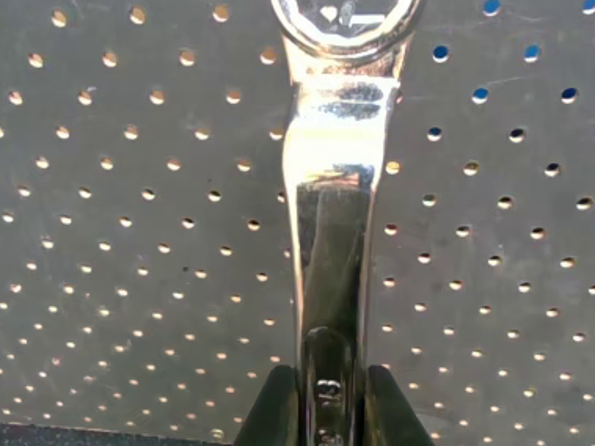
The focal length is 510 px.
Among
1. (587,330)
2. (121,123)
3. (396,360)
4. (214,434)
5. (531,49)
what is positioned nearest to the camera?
(531,49)

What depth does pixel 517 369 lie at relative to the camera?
0.221m

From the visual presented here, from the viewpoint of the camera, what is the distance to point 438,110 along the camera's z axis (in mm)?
157

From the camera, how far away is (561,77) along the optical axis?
0.473 ft

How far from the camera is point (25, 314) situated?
25.0 centimetres

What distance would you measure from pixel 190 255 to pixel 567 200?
0.142 meters

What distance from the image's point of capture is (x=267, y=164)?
0.178 meters

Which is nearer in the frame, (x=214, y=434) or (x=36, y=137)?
(x=36, y=137)

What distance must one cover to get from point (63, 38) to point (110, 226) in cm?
7.5

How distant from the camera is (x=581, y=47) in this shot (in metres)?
0.138

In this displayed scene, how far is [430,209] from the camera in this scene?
0.179 m

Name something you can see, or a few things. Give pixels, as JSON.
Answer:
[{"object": "wrench", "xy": [332, 164]}]

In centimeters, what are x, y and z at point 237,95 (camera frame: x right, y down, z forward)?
(-1.9, -4.2, 16.5)

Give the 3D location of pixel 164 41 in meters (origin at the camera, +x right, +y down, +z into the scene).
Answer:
(-0.041, -0.056, 0.157)

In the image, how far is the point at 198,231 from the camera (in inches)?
7.92

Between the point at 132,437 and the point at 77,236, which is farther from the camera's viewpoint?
the point at 132,437

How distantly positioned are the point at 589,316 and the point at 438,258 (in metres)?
0.067

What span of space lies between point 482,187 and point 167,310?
14.6 centimetres
